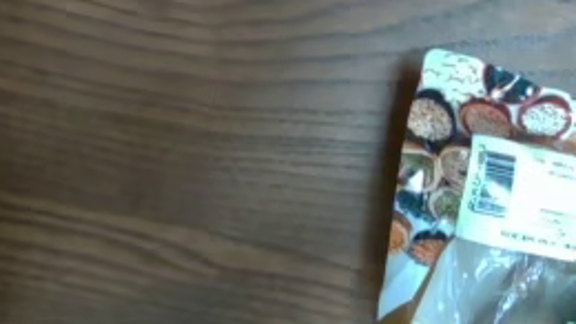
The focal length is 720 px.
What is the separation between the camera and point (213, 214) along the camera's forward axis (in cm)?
30.3

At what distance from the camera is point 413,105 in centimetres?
27.8

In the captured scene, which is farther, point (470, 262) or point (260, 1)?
point (260, 1)

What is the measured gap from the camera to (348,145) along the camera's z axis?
299 millimetres

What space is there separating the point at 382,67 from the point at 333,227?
0.225 ft

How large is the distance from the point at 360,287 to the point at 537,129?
0.319ft

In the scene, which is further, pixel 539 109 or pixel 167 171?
pixel 167 171

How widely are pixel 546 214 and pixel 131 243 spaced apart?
0.168m

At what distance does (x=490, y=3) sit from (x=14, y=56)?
19.3cm

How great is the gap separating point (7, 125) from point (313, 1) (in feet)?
0.439

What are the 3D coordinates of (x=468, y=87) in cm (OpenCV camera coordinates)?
(7.1, -2.9, 27.9)

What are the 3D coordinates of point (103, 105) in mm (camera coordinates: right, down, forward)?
(-74, -22, 303)

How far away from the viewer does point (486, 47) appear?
0.965ft

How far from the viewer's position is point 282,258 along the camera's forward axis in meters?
0.302

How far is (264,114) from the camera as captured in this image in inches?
11.80

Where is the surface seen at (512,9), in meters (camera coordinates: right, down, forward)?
(0.092, -0.062, 0.293)

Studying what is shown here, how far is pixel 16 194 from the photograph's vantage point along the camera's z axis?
30.7cm

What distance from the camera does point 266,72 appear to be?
0.980 feet

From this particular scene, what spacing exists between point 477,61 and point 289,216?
0.324 ft

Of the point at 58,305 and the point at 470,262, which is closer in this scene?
the point at 470,262

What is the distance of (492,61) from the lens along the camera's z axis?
0.965ft
